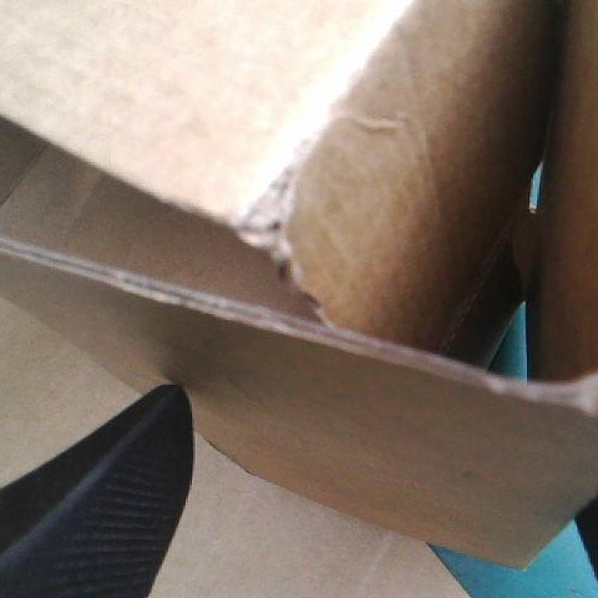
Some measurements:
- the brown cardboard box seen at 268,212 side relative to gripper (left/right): Left.
